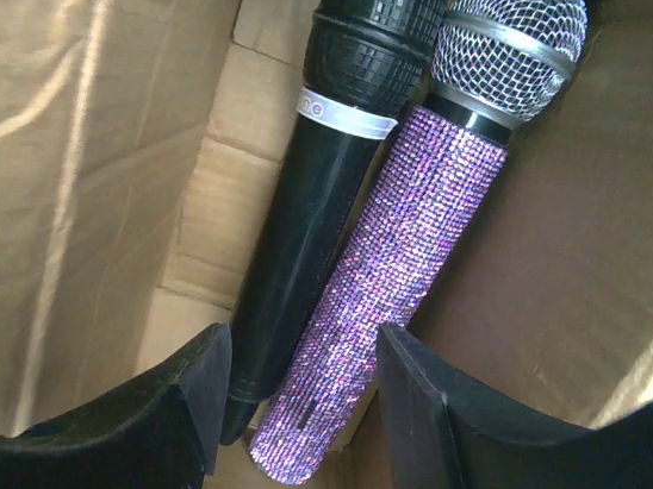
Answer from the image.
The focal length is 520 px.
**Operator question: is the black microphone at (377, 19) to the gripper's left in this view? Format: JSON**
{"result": false}

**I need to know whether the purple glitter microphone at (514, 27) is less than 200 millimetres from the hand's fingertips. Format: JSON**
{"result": true}

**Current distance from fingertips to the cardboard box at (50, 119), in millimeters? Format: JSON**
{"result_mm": 79}

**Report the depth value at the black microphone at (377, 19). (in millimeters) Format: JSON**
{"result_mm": 159}

